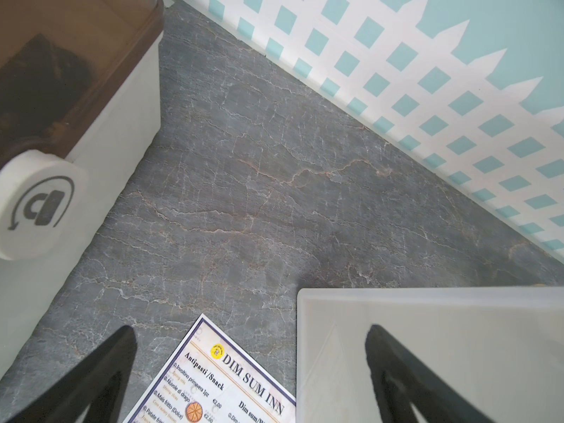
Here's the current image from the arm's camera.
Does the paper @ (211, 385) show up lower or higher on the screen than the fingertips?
lower
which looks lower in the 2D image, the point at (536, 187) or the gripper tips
the gripper tips
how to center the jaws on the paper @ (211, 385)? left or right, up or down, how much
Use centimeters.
4 cm to the left / 16 cm down
